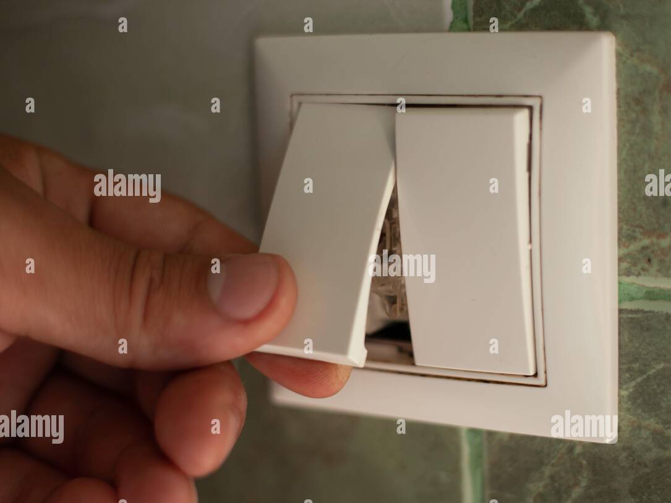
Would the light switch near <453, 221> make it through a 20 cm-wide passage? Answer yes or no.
Yes.
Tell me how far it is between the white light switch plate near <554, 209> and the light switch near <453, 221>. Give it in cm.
Approx. 2.0 cm.
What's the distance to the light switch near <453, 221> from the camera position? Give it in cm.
Approx. 19.2 cm.
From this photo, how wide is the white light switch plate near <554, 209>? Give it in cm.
Approx. 8.5 cm.
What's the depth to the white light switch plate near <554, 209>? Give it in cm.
Approx. 19.0 cm.
